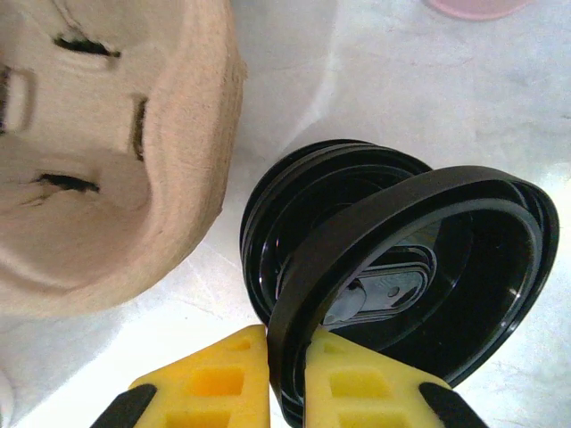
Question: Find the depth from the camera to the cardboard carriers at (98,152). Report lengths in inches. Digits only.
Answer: 4.7

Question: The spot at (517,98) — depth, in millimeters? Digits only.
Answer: 180

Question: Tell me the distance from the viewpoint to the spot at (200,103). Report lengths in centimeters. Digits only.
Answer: 8.2

